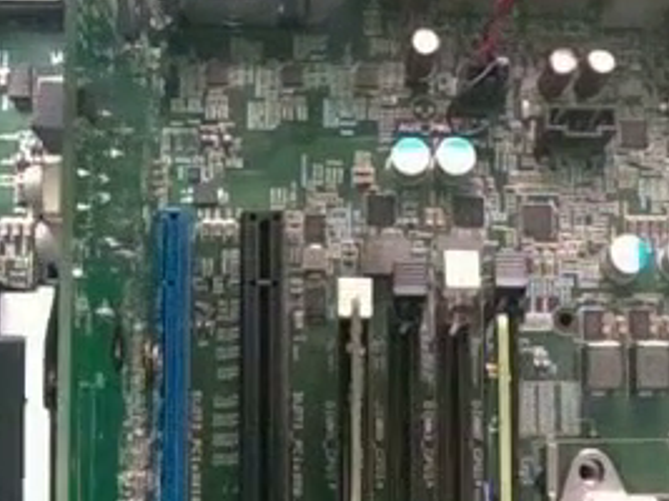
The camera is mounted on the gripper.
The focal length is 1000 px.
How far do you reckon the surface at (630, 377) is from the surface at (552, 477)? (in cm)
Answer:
3 centimetres
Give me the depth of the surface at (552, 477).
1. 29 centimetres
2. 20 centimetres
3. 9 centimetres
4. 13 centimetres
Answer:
2
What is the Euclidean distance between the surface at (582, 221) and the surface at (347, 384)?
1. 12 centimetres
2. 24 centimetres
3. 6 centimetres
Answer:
3
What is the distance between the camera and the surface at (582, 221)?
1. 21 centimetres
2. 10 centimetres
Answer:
1
